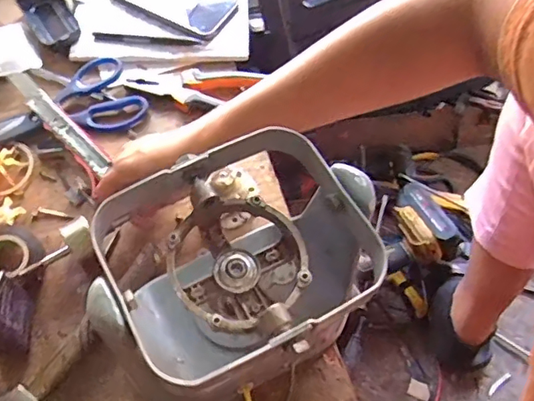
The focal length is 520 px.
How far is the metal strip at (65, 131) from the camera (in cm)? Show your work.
Endpoints: (9, 74), (106, 172)
Actual size ≈ 15.2 cm
Size in pixels = √((106 - 9)² + (172 - 74)²) = 138 px
Distance = focal length · actual size / size in pixels = 520 · 15.2 / 138 = 57.3 cm
